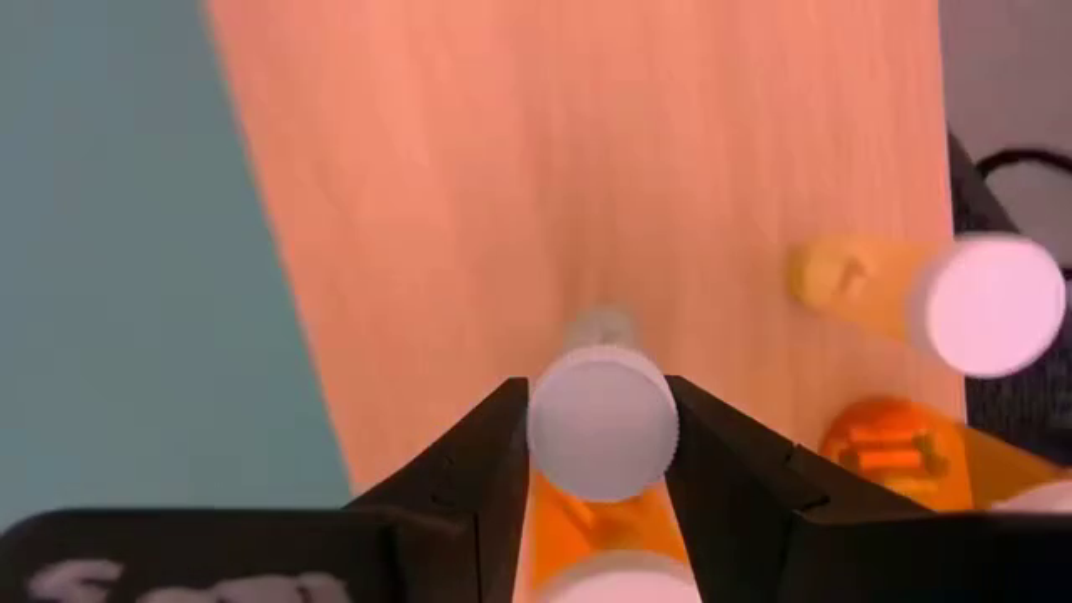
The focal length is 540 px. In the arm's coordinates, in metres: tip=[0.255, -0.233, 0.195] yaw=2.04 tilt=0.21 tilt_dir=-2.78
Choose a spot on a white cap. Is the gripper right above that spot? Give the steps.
White cap: pixel (600, 401)
Where the gripper would land: (590, 396)
Error right in the picture ≈ -0.001 m
Error up in the picture ≈ 0.006 m
Picture right, in the arm's axes = (cos(yaw), sin(yaw)) = (cos(2.04), sin(2.04)) = (-0.452, 0.892)
Picture up, in the arm's axes = (-sin(yaw), cos(yaw)) = (-0.892, -0.452)
Move = error right × picture right + error up × picture up = -0.001 × (-0.452, 0.892) + 0.006 × (-0.892, -0.452) = (-0.005, -0.004) m
New position = tip + move = (0.255, -0.233) + (-0.005, -0.004) = (0.250, -0.237) m
Distance to move = √((-0.005)² + (-0.004)²) = 0.006 m
Lined up (within 0.02 m)? 0.006 < 0.02, so yes
